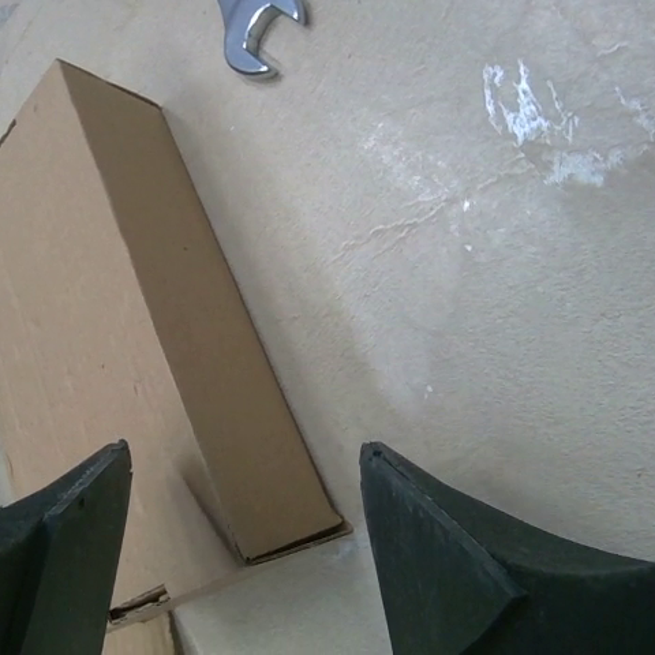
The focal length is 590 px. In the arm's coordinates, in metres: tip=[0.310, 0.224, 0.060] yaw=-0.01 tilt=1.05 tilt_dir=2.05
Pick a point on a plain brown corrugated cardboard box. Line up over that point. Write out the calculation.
Plain brown corrugated cardboard box: pixel (112, 330)
Spot straight below the gripper: (348, 426)
Gap right in the image ~ -0.052 m
Gap up in the image ~ 0.029 m
Image right, in the arm's axes = (cos(yaw), sin(yaw)) = (cos(-0.01), sin(-0.01)) = (1.000, -0.010)
Image up, in the arm's axes = (-sin(yaw), cos(yaw)) = (0.010, 1.000)
Move = gap right * image right + gap up * image up = -0.052 * (1.000, -0.010) + 0.029 * (0.010, 1.000) = (-0.052, 0.030) m
New position = tip + move = (0.310, 0.224) + (-0.052, 0.030) = (0.258, 0.254) m
Distance to move = sqrt((-0.052)**2 + 0.030**2) = 0.060 m
Lined up before moving (within 0.02 m)? 0.060 >= 0.02, so no
